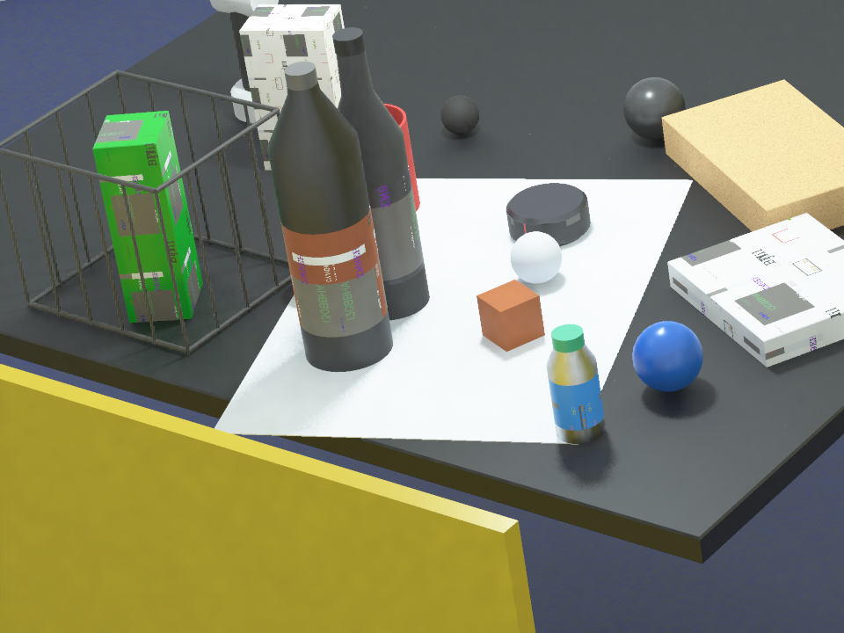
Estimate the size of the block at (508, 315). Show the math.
True size ~ 6.5 cm
Endpoints: (481, 327), (539, 302)
Size in the image = sqrt((539 - 481)**2 + (327 - 302)**2) = 63 px
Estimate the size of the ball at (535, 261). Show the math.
True size ~ 5.1 cm
Endpoints: (535, 232), (535, 283)
Size in the image = 283 - 232 = 51 px
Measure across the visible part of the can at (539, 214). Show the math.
True size ~ 8.5 cm
Endpoints: (506, 214), (589, 214)
Size in the image = 589 - 506 = 83 px
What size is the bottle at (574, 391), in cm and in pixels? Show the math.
True size ~ 11.5 cm
Endpoints: (565, 324), (582, 443)
Size in the image = sqrt((582 - 565)**2 + (443 - 324)**2) = 120 px
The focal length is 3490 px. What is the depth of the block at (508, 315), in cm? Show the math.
Distance from the camera = focal length * true size / size in the image = 3490 * 6.5 / 63 = 360.1 cm
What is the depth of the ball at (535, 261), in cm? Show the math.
Distance from the camera = focal length * true size / size in the image = 3490 * 5.1 / 51 = 349.0 cm
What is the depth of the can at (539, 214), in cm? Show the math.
Distance from the camera = focal length * true size / size in the image = 3490 * 8.5 / 83 = 357.4 cm
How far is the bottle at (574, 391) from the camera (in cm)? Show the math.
Distance from the camera = focal length * true size / size in the image = 3490 * 11.5 / 120 = 334.5 cm
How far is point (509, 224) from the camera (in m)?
3.599
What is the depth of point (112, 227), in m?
3.515
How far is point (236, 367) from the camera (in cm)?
346.5
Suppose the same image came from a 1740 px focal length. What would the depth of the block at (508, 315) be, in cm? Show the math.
Distance from the camera = focal length * true size / size in the image = 1740 * 6.5 / 63 = 179.5 cm
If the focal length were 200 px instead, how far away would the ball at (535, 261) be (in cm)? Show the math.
Distance from the camera = focal length * true size / size in the image = 200 * 5.1 / 51 = 20.0 cm
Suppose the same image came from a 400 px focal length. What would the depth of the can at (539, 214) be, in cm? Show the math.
Distance from the camera = focal length * true size / size in the image = 400 * 8.5 / 83 = 41.0 cm
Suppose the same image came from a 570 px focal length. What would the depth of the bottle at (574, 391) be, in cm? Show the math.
Distance from the camera = focal length * true size / size in the image = 570 * 11.5 / 120 = 54.6 cm
